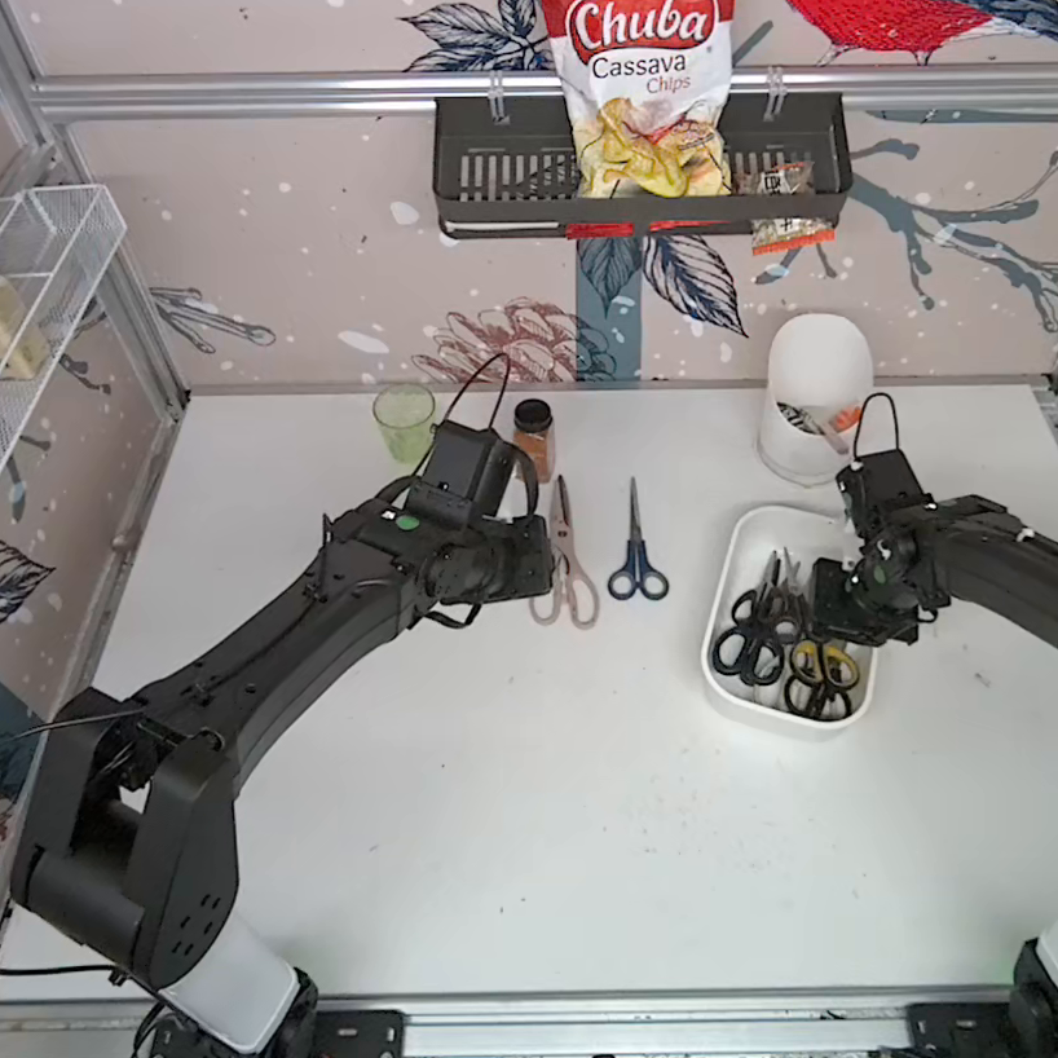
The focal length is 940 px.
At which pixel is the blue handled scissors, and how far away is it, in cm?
(638, 576), 103.7 cm
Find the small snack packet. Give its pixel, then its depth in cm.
(766, 234), 91.0 cm
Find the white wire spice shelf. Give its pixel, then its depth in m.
(4, 295), 0.759 m
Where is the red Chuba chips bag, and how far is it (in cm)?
(642, 35), 82.4 cm
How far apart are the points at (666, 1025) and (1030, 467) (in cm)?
76.8
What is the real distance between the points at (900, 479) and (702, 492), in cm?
34.0
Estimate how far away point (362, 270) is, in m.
1.153
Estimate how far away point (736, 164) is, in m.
0.958
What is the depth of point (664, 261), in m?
1.158
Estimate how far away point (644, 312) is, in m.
1.216
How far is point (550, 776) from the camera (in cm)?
90.8
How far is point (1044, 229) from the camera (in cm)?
112.5
